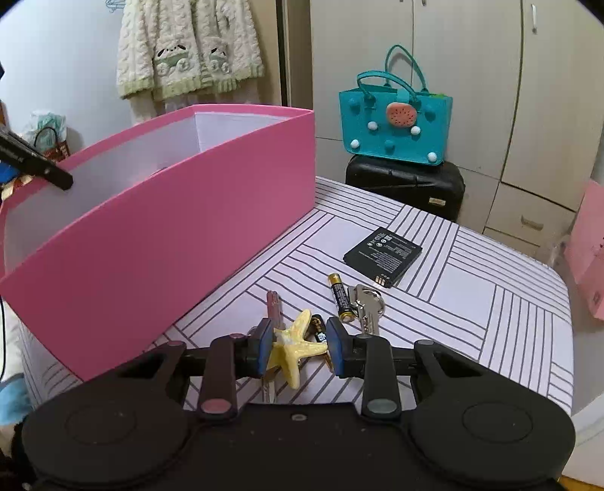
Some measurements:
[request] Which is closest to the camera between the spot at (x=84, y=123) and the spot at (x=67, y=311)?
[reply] The spot at (x=67, y=311)
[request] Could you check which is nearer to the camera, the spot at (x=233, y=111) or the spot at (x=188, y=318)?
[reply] The spot at (x=188, y=318)
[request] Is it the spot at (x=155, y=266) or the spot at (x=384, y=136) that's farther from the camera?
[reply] The spot at (x=384, y=136)
